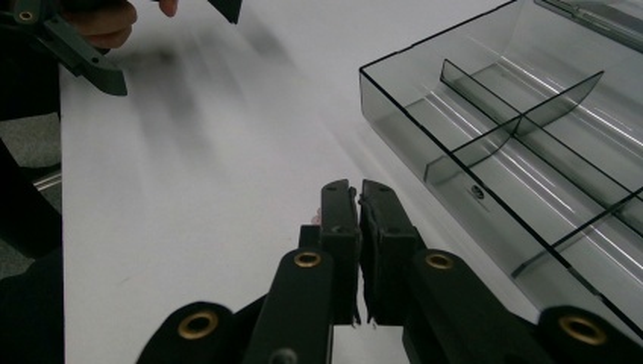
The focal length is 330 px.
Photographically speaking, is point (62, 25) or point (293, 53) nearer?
point (62, 25)

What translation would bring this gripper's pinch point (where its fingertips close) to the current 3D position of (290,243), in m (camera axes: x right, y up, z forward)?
(-0.025, -0.026, 0.063)

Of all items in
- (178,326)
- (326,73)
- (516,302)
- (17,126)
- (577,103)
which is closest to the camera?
(178,326)

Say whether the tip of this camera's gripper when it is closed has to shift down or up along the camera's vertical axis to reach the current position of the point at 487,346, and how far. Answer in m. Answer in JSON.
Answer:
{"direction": "down", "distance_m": 0.017}

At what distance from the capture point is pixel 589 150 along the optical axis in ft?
0.594

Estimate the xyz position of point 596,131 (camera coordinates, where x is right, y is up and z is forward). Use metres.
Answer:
(0.158, 0.029, 0.187)

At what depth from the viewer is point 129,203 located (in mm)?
206

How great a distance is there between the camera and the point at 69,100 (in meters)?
0.279

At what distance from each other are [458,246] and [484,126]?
79mm

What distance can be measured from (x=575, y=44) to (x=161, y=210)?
26.4cm

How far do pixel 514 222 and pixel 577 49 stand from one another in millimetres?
141

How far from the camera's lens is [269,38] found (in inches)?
11.55

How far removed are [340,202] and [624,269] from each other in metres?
0.142

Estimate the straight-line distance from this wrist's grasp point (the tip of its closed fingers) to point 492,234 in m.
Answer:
0.074

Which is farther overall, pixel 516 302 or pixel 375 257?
pixel 516 302

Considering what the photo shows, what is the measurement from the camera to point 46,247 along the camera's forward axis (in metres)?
0.413

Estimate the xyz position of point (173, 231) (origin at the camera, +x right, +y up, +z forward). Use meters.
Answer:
(-0.085, -0.029, 0.190)

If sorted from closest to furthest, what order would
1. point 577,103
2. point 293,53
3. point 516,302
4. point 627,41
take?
1. point 516,302
2. point 627,41
3. point 577,103
4. point 293,53

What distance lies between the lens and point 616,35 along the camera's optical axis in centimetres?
17.0

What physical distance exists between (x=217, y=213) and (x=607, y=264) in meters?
0.195

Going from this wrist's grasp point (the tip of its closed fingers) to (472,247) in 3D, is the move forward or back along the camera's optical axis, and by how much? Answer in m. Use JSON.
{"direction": "forward", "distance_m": 0.049}

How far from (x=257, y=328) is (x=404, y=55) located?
0.172 metres

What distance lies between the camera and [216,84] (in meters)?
0.265

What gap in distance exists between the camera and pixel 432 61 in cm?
20.0

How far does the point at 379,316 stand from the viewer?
7.6 centimetres

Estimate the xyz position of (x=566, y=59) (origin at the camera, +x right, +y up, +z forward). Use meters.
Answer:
(0.150, 0.075, 0.200)

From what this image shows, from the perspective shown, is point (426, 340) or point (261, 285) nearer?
point (426, 340)
